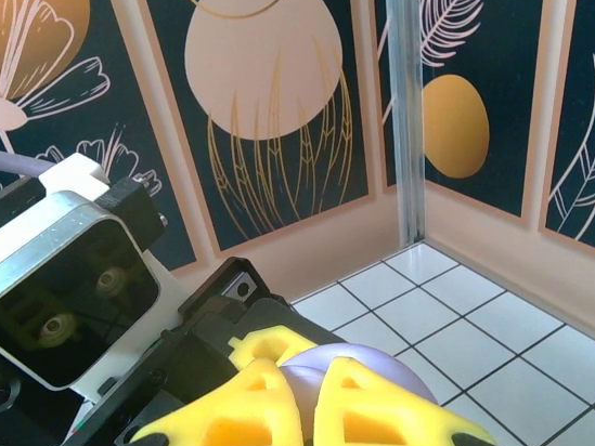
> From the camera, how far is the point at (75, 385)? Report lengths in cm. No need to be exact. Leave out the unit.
14
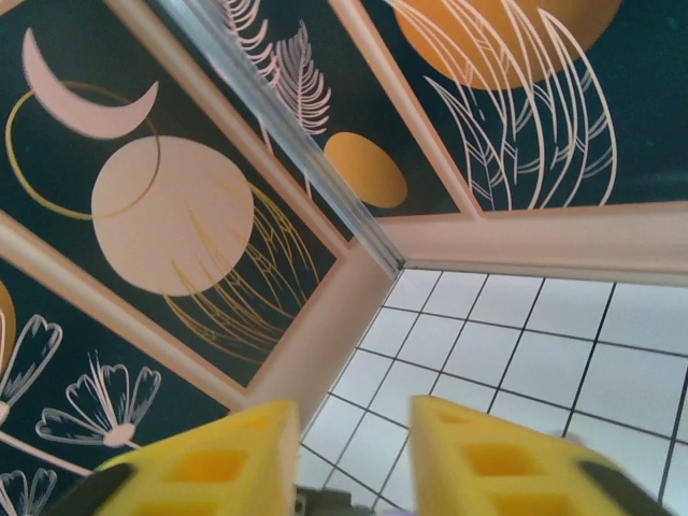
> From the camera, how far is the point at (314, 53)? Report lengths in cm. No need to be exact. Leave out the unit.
61
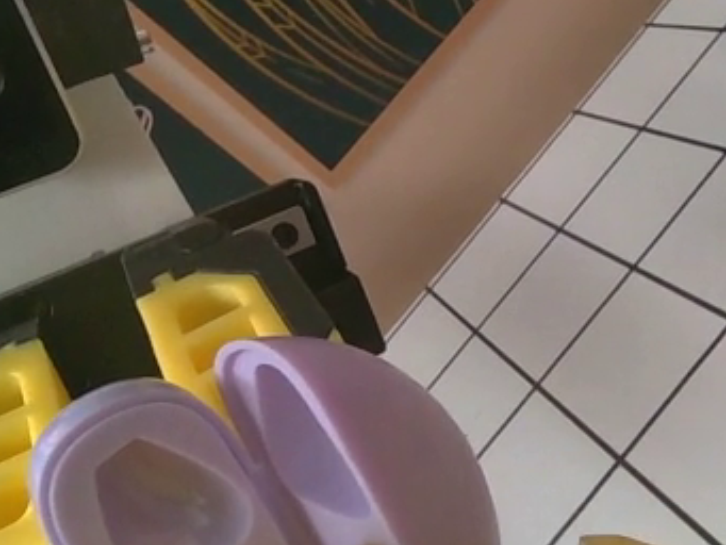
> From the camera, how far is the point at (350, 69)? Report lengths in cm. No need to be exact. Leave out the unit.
73
